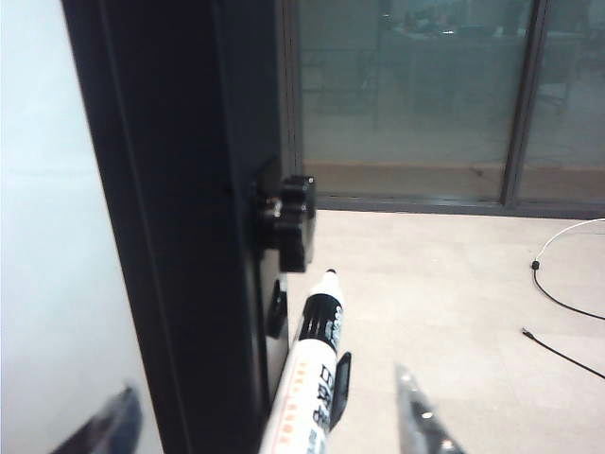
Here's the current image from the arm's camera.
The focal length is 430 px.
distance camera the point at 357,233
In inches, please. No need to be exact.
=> approx. 81 inches
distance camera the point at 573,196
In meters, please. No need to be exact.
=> approx. 2.04 meters
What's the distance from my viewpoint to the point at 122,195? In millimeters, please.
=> approx. 88 millimeters
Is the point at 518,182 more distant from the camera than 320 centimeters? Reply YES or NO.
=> NO
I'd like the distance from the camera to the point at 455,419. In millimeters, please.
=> approx. 1093 millimeters
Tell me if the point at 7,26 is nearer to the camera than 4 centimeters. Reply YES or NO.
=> NO
